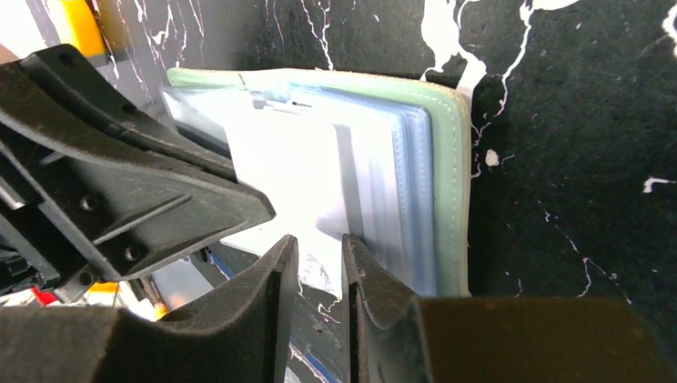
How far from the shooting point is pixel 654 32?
2.77 inches

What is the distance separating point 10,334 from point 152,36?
0.246 metres

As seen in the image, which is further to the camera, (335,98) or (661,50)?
(335,98)

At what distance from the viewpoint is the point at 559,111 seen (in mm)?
88

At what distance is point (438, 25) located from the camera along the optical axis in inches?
3.94

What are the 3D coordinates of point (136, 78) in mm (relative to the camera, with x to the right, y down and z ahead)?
(-151, -84, 294)

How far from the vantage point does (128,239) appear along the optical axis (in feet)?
0.589

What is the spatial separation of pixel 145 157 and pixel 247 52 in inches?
2.42

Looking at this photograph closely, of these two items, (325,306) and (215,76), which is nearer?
(215,76)

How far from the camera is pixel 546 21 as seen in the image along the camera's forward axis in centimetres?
8.2

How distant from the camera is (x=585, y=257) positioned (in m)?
0.098

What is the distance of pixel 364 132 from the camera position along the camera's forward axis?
0.380 feet

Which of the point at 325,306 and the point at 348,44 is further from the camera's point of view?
the point at 325,306

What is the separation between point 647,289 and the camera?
0.297ft

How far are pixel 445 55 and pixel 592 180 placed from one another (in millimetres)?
46

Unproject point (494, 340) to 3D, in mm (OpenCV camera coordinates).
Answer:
(13, 12, 32)

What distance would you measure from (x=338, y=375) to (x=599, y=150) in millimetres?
231
